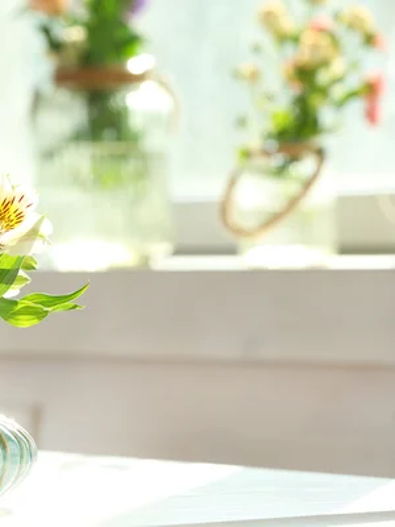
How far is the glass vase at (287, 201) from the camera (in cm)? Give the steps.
Opposite edges: (278, 144), (278, 267)
Actual size ≈ 11.3 cm
Apparent size = 267 - 144 = 123 px
Focal length ≈ 2750 px
Depth = focal length * actual size / apparent size = 2750 * 11.3 / 123 = 252.6 cm
